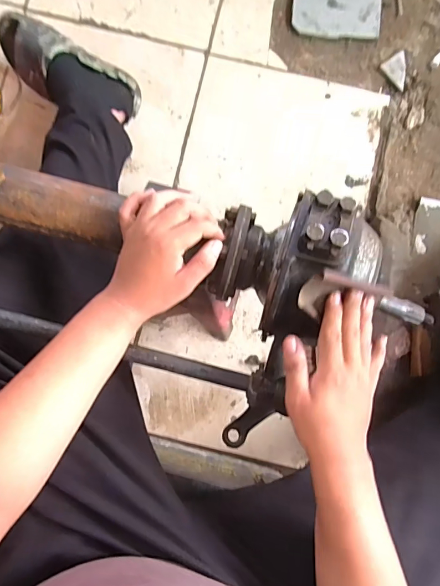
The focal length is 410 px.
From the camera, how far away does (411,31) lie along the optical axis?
93.8cm

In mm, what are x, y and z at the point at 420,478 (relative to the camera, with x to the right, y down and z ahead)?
(258, 241, 525)

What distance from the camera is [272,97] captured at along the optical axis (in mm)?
898

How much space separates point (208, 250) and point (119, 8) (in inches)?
29.06

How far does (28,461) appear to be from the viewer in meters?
0.383

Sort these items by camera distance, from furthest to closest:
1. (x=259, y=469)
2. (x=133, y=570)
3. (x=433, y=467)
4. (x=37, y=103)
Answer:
(x=37, y=103) → (x=259, y=469) → (x=433, y=467) → (x=133, y=570)

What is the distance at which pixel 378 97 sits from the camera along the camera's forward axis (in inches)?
35.66

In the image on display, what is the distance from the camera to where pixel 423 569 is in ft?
1.529

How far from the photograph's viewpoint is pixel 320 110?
2.939 feet

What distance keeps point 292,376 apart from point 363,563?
0.189 metres

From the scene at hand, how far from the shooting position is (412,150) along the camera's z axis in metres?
0.901

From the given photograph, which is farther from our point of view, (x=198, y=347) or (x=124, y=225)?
(x=198, y=347)

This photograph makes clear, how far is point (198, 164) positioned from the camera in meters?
0.874

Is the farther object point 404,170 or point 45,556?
point 404,170

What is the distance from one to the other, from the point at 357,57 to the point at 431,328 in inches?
23.22

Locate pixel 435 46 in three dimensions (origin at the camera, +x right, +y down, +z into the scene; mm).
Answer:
(459, -522, 934)

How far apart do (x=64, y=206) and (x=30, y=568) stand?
1.292 feet

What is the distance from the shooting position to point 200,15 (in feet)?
3.005

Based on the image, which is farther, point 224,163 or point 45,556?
point 224,163

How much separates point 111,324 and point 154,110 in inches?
23.58

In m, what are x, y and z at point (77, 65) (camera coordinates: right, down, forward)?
(-0.264, -0.418, 0.783)

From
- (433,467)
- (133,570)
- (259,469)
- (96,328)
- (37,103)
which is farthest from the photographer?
(37,103)

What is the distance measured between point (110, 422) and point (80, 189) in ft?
0.967
